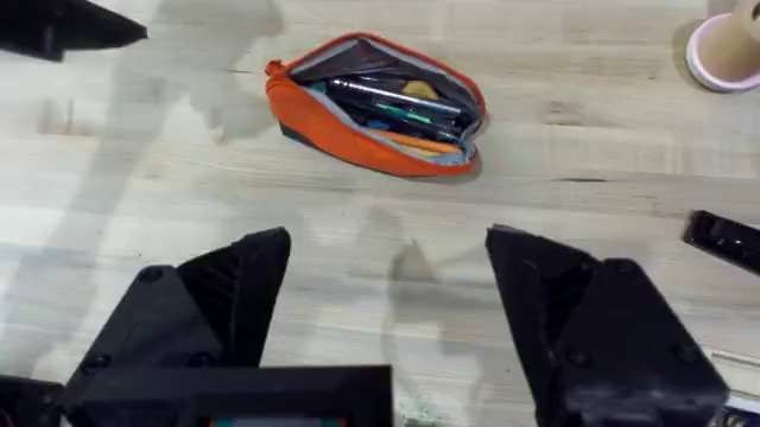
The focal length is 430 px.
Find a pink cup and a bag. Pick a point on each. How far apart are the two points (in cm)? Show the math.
Pink cup: at (727, 49), depth ≈ 40.2 cm
Bag: at (373, 108), depth ≈ 45.2 cm
Offset in the image plane ≈ 33.2 cm
Depth offset = 45.2 − 40.2 = 5.0 cm
Straight-line distance = √(offset in the image plane² + depth offset²) = √(33.2² + 5.0²) = 33.6 cm
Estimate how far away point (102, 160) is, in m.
0.522
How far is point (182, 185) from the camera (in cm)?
50.5
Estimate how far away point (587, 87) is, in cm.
46.2
